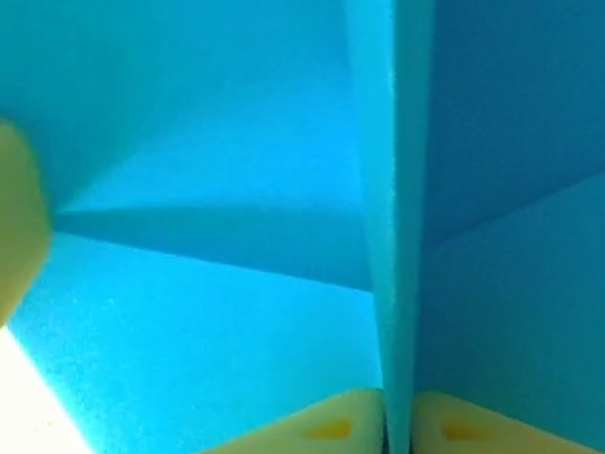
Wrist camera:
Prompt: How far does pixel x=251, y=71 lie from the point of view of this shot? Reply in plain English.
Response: Pixel x=251, y=71 sits about 9.7 cm away.

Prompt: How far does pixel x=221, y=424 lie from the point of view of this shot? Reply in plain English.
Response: Pixel x=221, y=424 sits about 12.4 cm away.

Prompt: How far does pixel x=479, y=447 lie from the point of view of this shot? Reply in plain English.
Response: Pixel x=479, y=447 sits about 7.4 cm away.

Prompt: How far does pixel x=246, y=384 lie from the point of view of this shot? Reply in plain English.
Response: Pixel x=246, y=384 sits about 11.8 cm away.

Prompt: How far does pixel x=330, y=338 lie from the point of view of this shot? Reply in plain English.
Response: Pixel x=330, y=338 sits about 10.9 cm away.

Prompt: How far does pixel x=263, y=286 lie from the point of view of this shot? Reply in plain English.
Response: Pixel x=263, y=286 sits about 10.9 cm away.

